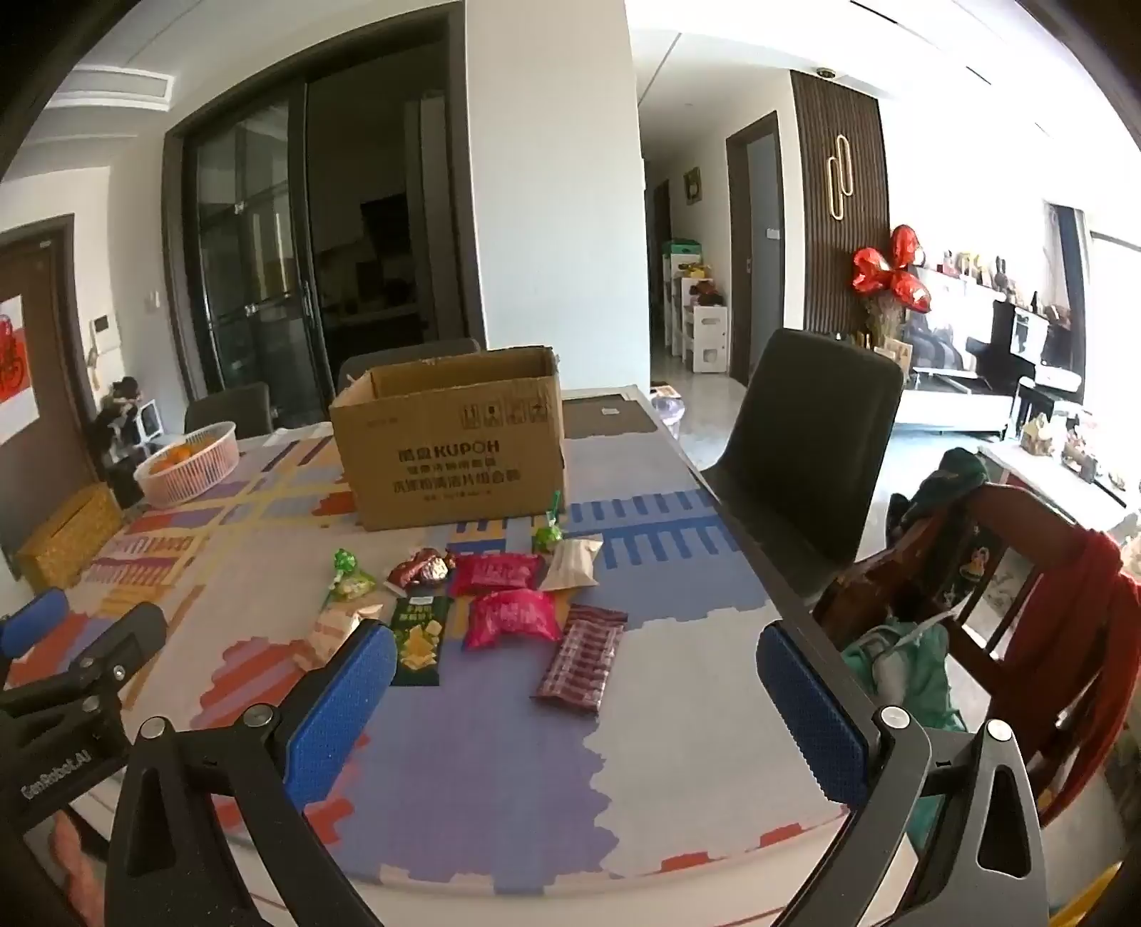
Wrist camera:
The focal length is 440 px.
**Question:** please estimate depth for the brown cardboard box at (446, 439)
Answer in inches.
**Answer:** 16 inches

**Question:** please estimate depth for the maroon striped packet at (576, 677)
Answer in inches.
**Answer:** 11 inches

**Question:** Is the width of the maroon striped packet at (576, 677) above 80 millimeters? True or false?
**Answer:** False

